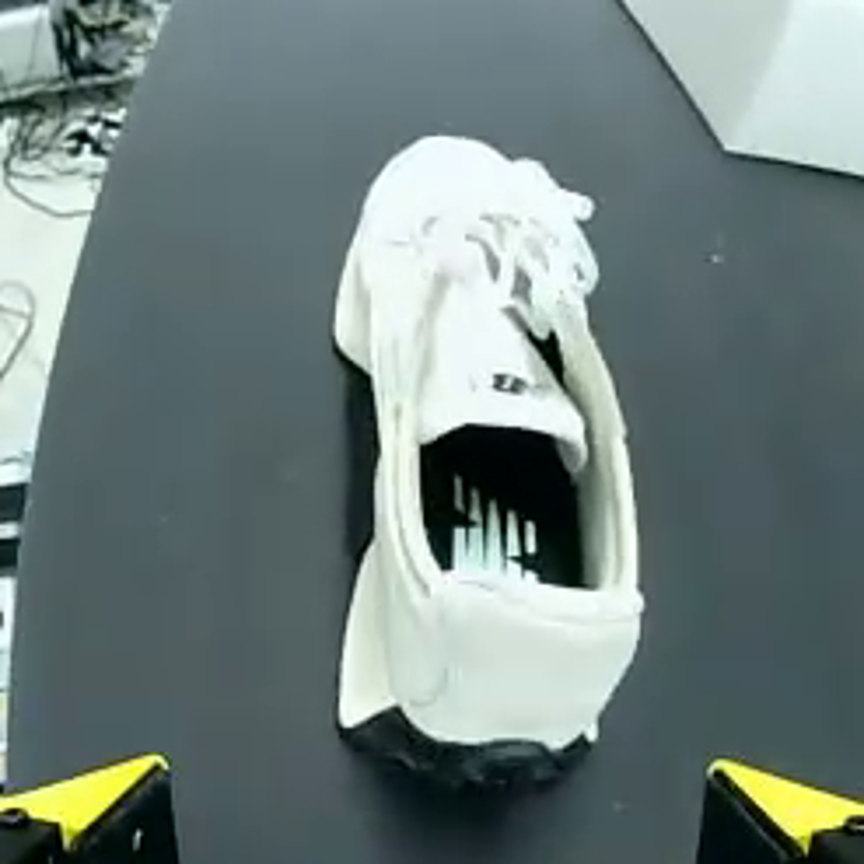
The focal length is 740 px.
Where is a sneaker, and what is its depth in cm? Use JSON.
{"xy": [494, 596], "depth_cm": 17.4}
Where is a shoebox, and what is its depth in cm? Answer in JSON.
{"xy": [823, 54], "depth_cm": 36.4}
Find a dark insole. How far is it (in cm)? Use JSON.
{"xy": [494, 484], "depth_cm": 25.9}
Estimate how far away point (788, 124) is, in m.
0.422
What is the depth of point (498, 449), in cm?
26.2
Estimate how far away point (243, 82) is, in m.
0.426
